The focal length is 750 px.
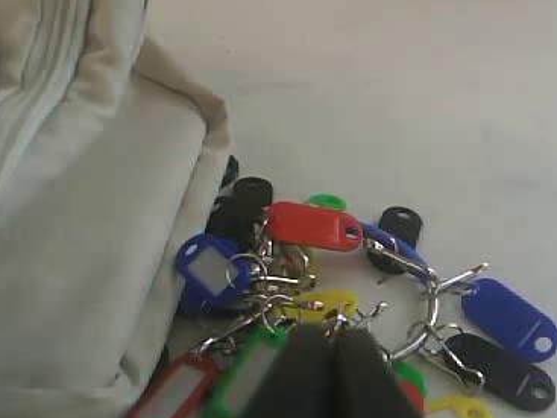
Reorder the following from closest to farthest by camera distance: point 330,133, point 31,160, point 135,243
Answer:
point 31,160 → point 135,243 → point 330,133

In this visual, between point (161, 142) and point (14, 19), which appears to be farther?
point (161, 142)

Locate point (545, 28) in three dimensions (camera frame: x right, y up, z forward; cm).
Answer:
(19.8, 13.4, 54.1)

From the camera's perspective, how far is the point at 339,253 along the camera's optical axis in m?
0.364

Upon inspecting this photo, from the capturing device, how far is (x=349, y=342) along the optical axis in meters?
0.110

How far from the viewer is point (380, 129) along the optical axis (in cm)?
44.9

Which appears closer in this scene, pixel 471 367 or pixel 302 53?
pixel 471 367

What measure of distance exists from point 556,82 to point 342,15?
0.578ft

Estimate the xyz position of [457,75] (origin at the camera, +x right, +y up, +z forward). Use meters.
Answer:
(0.121, 0.090, 0.495)

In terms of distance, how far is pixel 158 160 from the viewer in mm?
378

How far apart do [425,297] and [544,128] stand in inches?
6.40

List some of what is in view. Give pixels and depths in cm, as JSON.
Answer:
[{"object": "key tags", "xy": [314, 227], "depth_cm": 34.9}]

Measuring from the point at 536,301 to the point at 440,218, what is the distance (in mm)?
69

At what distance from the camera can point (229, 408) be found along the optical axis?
0.975 feet

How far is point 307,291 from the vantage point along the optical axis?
1.119 feet

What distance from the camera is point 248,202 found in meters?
0.387

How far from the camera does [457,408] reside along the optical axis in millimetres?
294

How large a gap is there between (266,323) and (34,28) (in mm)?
144
